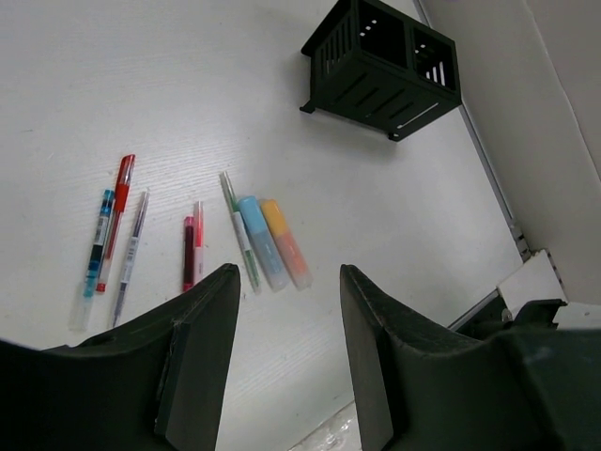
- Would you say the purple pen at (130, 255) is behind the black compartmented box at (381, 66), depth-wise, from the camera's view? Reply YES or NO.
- NO.
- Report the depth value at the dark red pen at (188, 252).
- The camera is 0.406 m from the dark red pen at (188, 252).
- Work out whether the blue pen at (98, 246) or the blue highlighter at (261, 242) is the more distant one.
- It would be the blue highlighter.
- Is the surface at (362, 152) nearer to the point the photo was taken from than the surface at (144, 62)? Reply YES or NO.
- NO.
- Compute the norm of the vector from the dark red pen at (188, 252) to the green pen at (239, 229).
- 0.067 m
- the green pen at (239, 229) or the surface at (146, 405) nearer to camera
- The surface at (146, 405), it seems.
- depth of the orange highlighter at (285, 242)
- The depth is 0.460 m.
